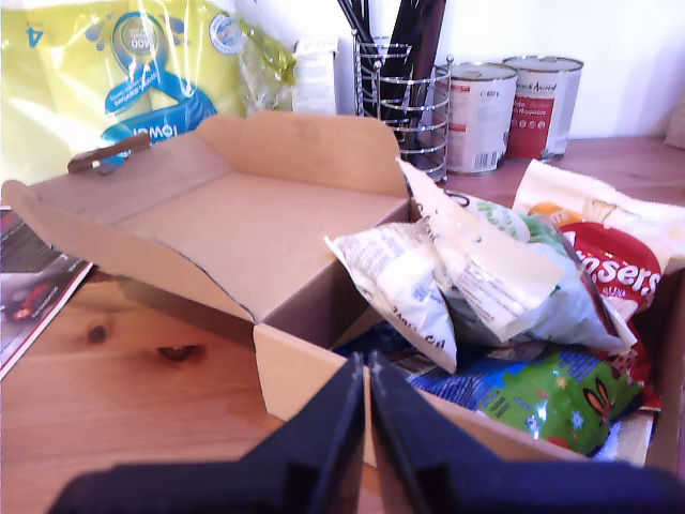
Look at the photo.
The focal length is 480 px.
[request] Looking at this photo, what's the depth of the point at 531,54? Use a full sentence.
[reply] The camera sees the point at 531,54 at a depth of 66.7 cm.
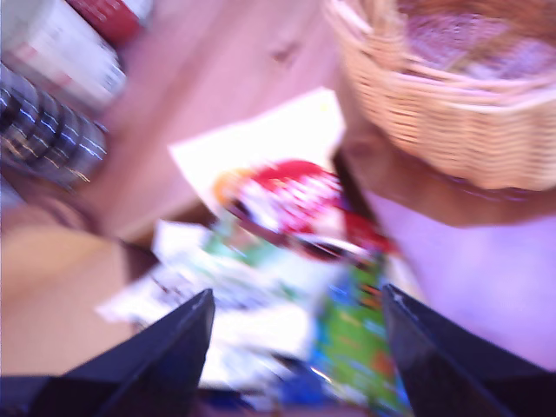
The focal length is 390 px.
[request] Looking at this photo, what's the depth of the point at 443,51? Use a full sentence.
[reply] The camera sees the point at 443,51 at a depth of 34.9 cm.
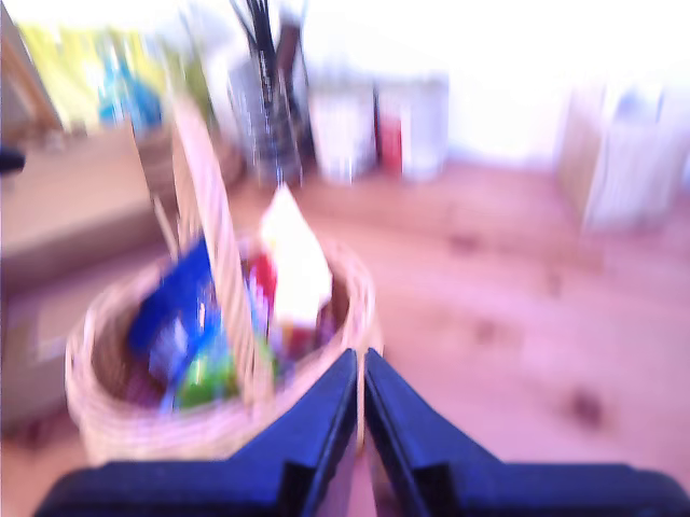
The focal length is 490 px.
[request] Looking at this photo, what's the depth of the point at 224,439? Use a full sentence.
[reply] The camera sees the point at 224,439 at a depth of 27.6 cm.
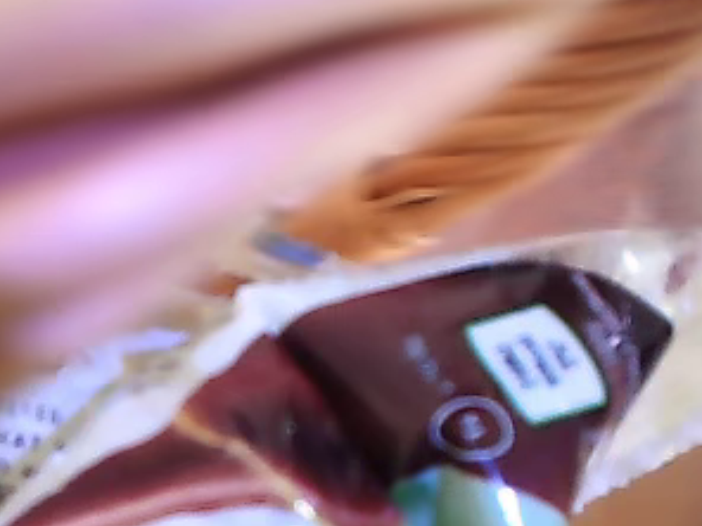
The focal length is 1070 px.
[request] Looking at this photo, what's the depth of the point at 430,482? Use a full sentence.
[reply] The camera sees the point at 430,482 at a depth of 9.5 cm.
